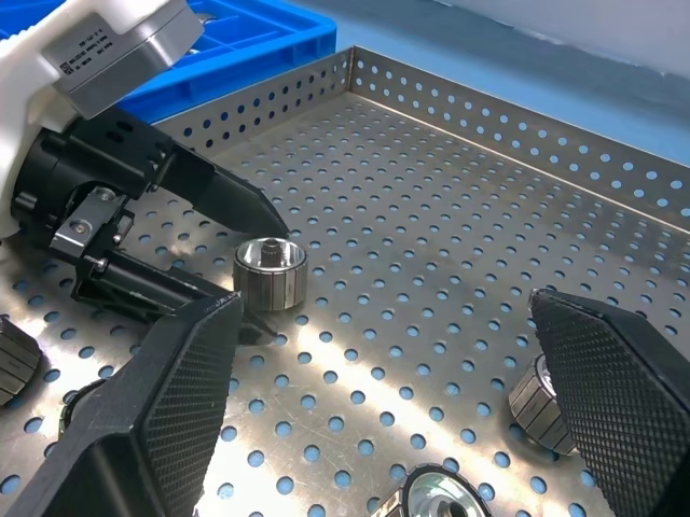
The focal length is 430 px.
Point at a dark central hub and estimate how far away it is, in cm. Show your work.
Position in the image: (272, 252)
Edge pixels: (271, 239), (271, 266)
Size in pixels = 266 - 239 = 27 px
Actual size ≈ 1.5 cm
Depth = focal length × actual size / size in pixels = 430 × 1.5 / 27 = 23.9 cm
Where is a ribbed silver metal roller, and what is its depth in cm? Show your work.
Position in the image: (270, 275)
Edge pixels: (234, 274), (306, 274)
Size in pixels = 306 - 234 = 72 px
Actual size ≈ 3.8 cm
Depth = focal length × actual size / size in pixels = 430 × 3.8 / 72 = 22.7 cm
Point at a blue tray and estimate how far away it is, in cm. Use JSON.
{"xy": [226, 61], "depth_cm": 33.6}
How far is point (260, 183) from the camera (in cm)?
32.8
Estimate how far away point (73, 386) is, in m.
0.197
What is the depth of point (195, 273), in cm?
25.2
